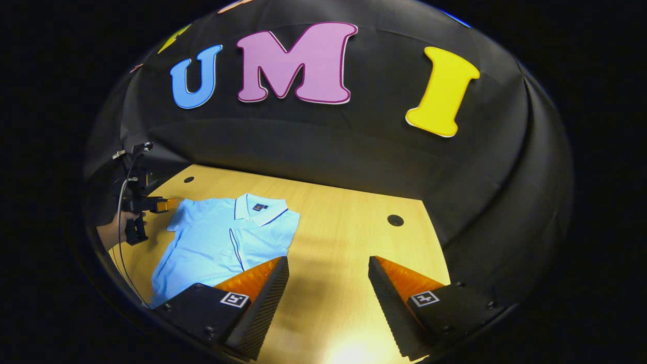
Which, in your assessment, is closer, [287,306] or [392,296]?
[392,296]

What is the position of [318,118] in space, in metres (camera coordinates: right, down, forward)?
(-0.015, -0.204, 0.440)

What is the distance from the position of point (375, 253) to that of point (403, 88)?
47.3cm

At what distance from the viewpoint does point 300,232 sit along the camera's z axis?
1.331 feet

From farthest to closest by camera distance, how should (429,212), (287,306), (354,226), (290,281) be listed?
(429,212) → (354,226) → (290,281) → (287,306)

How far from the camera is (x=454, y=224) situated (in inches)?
20.08

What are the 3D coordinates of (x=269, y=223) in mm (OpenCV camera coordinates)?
(-150, 130, 427)

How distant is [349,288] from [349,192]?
1.254 ft

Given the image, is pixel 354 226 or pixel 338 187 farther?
pixel 338 187

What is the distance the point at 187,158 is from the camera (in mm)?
646

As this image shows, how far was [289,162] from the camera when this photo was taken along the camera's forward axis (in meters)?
0.579

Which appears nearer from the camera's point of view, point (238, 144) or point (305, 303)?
point (305, 303)

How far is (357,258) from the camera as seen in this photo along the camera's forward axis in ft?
1.102

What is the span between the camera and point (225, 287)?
76mm

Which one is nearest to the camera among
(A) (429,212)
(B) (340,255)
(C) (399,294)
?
(C) (399,294)

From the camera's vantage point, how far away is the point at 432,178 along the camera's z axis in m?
0.482

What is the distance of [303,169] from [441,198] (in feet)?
1.761

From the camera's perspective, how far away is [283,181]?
0.625 m

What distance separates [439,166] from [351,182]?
319 millimetres

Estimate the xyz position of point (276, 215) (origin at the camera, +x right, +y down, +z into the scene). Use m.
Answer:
(-0.136, 0.108, 0.458)

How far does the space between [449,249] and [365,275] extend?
53.7cm

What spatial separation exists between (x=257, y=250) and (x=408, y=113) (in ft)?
1.798

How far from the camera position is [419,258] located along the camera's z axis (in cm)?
32.4
